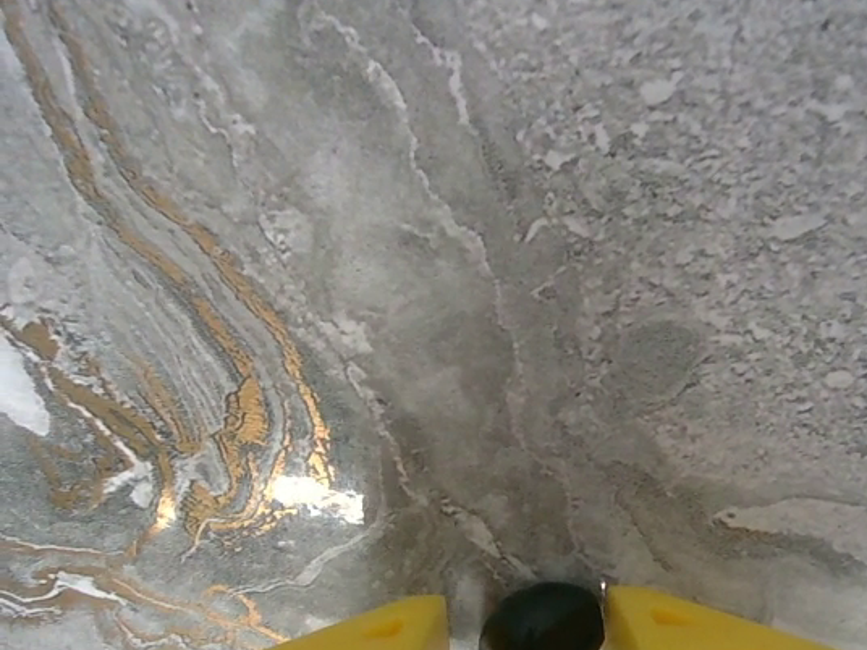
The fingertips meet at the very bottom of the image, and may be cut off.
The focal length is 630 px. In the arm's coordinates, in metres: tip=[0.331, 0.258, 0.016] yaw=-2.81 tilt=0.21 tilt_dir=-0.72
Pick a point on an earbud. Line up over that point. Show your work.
Earbud: at (542, 637)
Spot straight below the gripper: (526, 619)
Error right in the image: about 0.003 m
Error up in the image: about 0.002 m
Image right, in the arm's axes = (cos(yaw), sin(yaw)) = (cos(-2.81), sin(-2.81)) = (-0.946, -0.326)
Image up, in the arm's axes = (-sin(yaw), cos(yaw)) = (0.326, -0.946)
Move = error right * image right + error up * image up = 0.003 * (-0.946, -0.326) + 0.002 * (0.326, -0.946) = (-0.002, -0.003) m
Goal = tip + move = (0.331, 0.258) + (-0.002, -0.003) = (0.329, 0.255) m
Length of the move = sqrt((-0.002)^2 + (-0.003)^2) = 0.004 m
Already lined up (within 0.02 m)? 0.004 < 0.02, so yes
